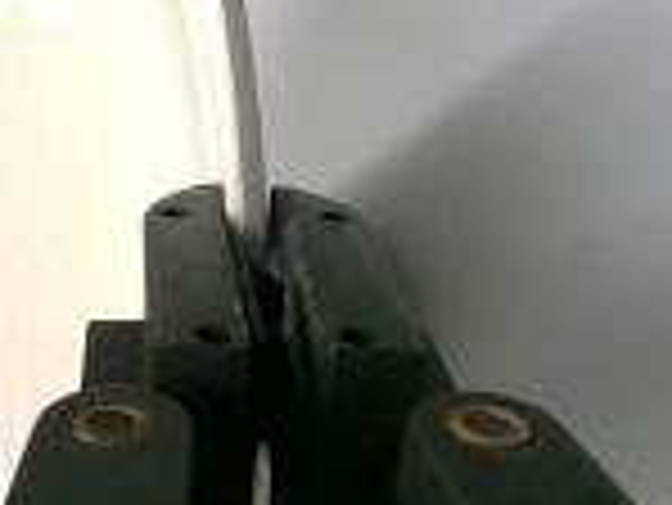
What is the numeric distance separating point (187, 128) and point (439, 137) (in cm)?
8.4

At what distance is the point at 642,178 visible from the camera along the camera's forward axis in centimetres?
18.5

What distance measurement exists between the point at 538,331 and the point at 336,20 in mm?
124

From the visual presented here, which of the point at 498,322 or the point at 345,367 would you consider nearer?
the point at 345,367

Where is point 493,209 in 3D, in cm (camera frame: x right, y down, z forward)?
(3.2, -0.9, 21.2)

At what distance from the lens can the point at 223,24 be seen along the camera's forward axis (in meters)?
0.102

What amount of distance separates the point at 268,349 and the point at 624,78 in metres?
0.126

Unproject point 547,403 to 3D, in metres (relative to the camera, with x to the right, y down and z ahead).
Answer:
(0.038, 0.028, 0.192)

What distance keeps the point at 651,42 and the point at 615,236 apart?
3.6 centimetres

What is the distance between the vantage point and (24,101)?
0.216 m

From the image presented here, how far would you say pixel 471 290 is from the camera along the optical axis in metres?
0.214

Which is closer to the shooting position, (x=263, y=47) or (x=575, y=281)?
(x=575, y=281)

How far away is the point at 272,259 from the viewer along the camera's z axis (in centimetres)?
9.9

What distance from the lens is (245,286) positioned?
3.64 inches

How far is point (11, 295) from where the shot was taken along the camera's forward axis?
0.717ft

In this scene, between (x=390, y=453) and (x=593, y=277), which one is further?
(x=593, y=277)

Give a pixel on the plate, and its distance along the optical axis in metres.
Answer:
(78, 123), 0.197 metres

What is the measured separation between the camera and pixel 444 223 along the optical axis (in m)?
0.225
